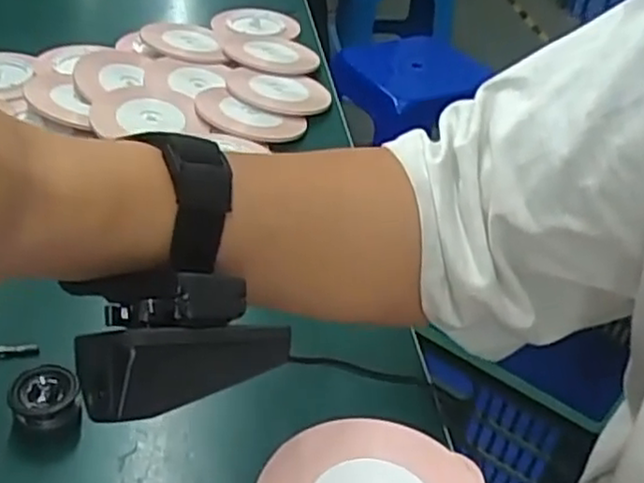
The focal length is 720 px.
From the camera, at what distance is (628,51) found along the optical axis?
0.271m

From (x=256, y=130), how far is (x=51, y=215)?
1.404 feet

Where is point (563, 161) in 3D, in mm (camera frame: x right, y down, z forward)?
(94, -31, 287)

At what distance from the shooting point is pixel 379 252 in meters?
0.325

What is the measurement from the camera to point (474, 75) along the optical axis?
4.739ft

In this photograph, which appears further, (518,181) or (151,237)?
(518,181)

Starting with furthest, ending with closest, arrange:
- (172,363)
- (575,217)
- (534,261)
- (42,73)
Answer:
1. (42,73)
2. (534,261)
3. (575,217)
4. (172,363)

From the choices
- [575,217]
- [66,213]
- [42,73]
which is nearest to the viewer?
[66,213]

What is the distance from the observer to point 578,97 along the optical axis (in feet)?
0.938

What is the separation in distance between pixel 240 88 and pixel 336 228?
396 mm

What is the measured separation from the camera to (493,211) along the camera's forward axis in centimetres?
31.1

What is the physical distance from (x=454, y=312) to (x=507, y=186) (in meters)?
0.069

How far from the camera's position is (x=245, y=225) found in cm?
26.5

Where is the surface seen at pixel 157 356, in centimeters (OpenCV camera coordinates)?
(-5.1, 3.6, 22.3)

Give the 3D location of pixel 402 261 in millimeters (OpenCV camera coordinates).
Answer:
(37, 9, 333)

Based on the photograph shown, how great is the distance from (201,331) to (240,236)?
0.045 metres

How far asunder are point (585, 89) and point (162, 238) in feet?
0.561

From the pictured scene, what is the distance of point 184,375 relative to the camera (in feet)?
0.765

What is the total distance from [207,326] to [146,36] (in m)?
0.549

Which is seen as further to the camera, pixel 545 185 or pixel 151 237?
pixel 545 185

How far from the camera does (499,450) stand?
0.941 meters

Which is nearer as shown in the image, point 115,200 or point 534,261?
point 115,200

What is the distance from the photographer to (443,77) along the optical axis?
1.423 meters
